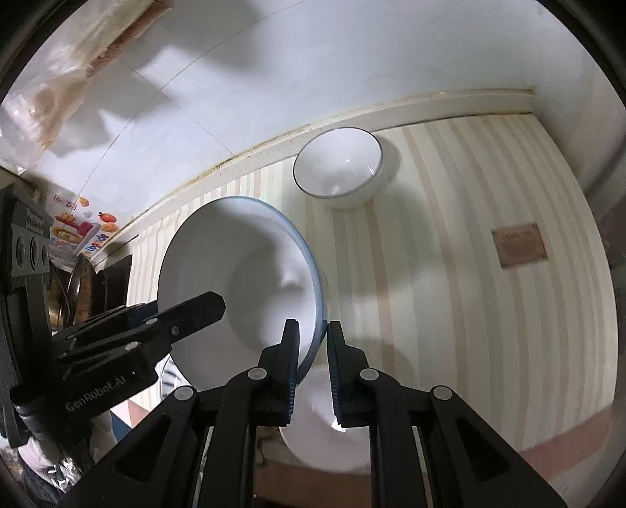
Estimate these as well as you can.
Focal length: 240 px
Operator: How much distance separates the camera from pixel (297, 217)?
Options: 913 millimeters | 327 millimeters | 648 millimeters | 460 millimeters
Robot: 327 millimeters
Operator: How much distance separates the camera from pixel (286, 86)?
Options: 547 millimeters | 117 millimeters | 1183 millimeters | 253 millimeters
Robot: 253 millimeters
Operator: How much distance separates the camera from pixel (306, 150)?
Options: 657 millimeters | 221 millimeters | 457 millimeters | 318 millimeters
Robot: 318 millimeters
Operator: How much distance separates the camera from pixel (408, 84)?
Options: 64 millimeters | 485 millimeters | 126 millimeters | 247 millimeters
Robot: 247 millimeters
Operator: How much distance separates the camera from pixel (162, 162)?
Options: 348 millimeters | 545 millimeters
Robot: 348 millimeters
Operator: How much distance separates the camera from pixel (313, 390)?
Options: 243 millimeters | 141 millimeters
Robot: 243 millimeters
